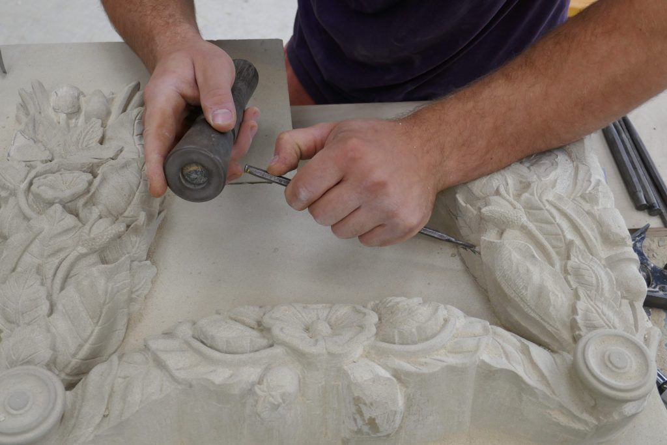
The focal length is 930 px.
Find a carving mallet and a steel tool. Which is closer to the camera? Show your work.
Carving mallet: at (210, 146), depth ~ 65.7 cm
Steel tool: at (423, 230), depth ~ 75.1 cm
Compare the depths: 65.7 < 75.1
Answer: carving mallet
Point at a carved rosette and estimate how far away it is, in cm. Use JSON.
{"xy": [322, 330], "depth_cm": 67.1}
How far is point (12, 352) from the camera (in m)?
0.644
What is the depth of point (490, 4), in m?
0.868
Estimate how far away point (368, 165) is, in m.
0.721
